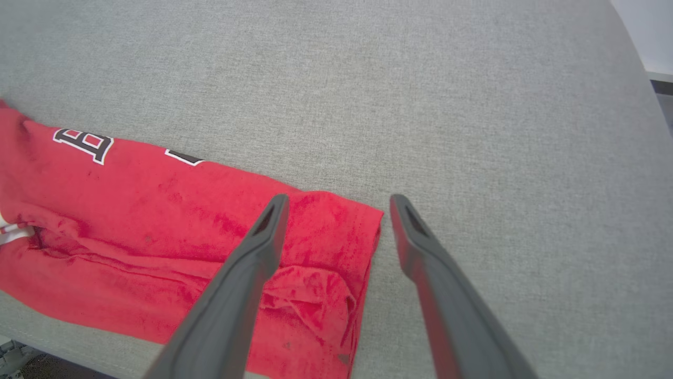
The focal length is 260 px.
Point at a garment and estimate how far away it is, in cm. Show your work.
Position in the image: (141, 212)
Opposite edges: (147, 339), (197, 158)
Span in the image = sqrt((197 - 147)**2 + (339 - 158)**2) = 188 px
Actual span ~ 13.2 cm
Distance from the camera = focal length * actual span / span in the image = 260 * 13.2 / 188 = 18.3 cm
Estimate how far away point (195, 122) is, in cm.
22.5
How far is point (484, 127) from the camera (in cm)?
21.2
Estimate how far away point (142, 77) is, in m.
0.249
